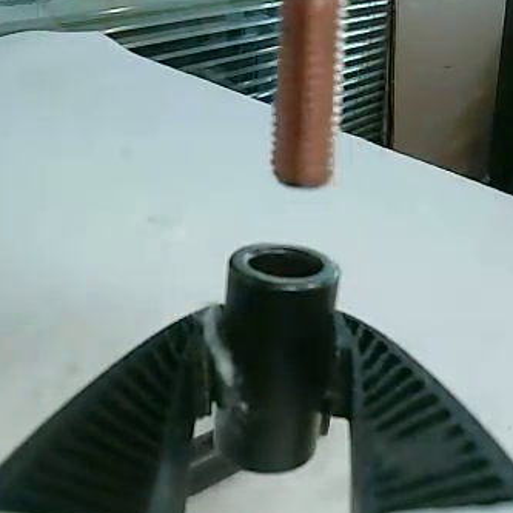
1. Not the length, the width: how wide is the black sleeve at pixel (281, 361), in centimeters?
2.2 cm
